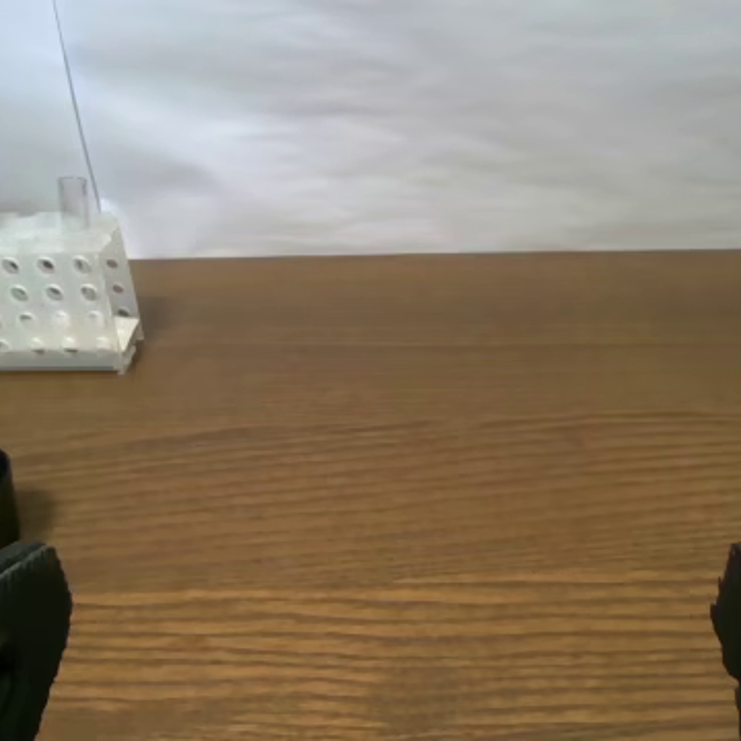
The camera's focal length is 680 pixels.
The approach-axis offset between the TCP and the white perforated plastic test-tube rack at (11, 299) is 327 mm.
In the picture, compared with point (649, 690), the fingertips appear higher.
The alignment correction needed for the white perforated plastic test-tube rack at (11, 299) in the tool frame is 251 mm to the left and 87 mm down.
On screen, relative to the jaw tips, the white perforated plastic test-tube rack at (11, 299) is higher.
